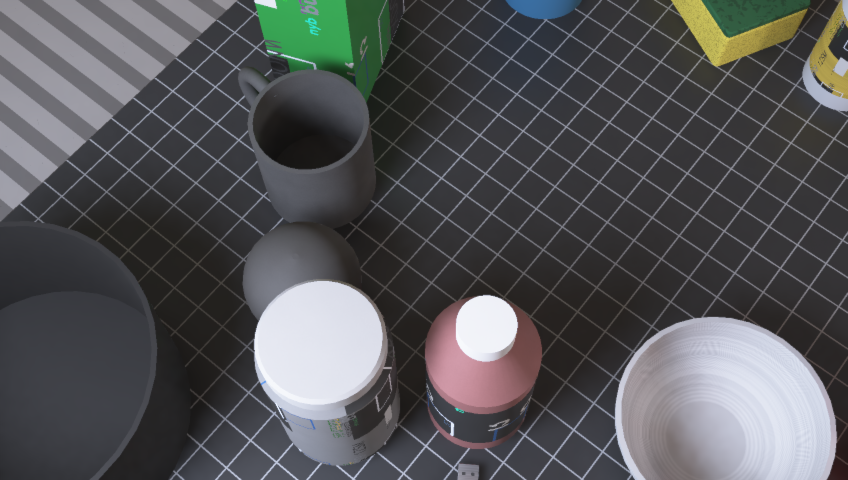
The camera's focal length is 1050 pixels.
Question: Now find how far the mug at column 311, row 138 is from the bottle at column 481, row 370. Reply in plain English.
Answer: Best guess: 24.8 cm.

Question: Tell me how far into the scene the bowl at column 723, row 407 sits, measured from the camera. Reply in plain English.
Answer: It's roughly 62.5 cm from the lens.

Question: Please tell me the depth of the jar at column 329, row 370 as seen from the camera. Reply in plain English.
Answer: Its depth is about 50.7 cm.

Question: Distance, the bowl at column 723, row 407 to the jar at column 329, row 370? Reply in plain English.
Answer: roughly 25.6 cm

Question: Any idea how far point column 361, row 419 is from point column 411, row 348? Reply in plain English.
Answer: Estimated: 11.5 cm.

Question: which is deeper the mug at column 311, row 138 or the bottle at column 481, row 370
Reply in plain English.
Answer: That would be the mug.

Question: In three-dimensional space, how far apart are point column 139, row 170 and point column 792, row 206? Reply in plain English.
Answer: Approximately 43.2 cm.

